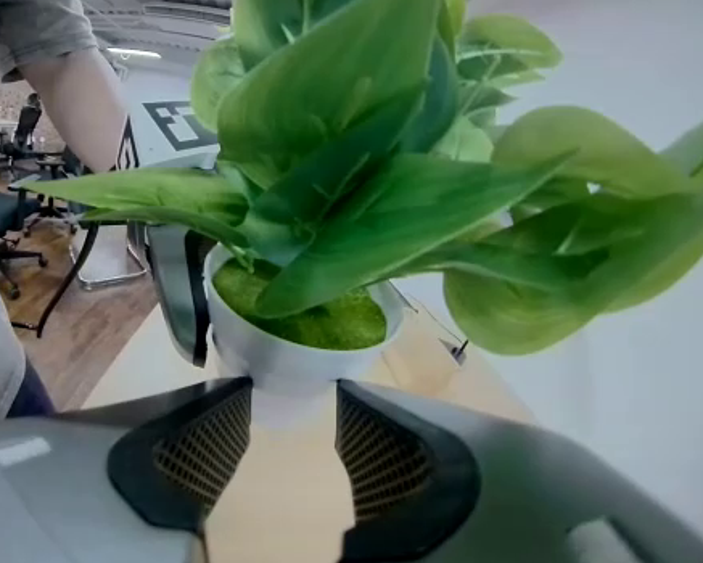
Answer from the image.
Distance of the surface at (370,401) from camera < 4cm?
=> No
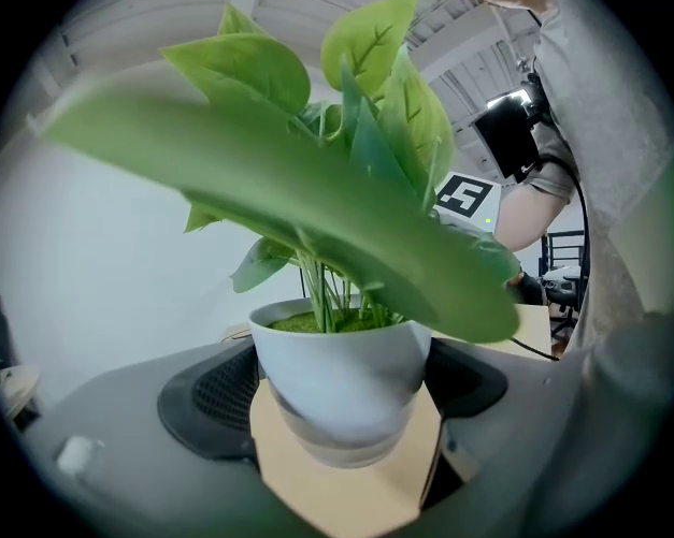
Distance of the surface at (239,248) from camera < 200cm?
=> Yes
